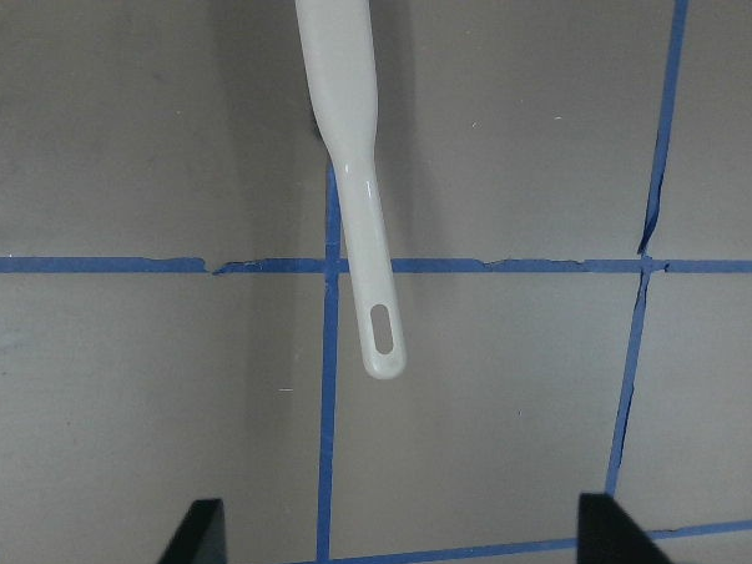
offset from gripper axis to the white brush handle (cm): left: 2.4, up: 18.9
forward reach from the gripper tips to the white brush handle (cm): 16.2
